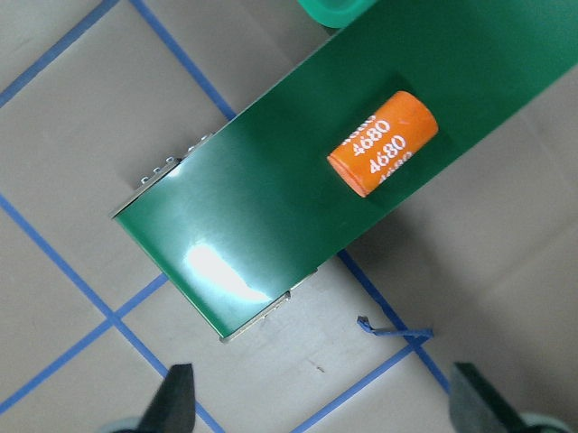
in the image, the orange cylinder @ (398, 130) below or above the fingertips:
above
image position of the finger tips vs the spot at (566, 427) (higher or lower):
higher
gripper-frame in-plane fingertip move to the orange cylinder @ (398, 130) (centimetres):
7.5 to the right, 11.0 up
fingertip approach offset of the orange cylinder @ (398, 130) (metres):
0.191
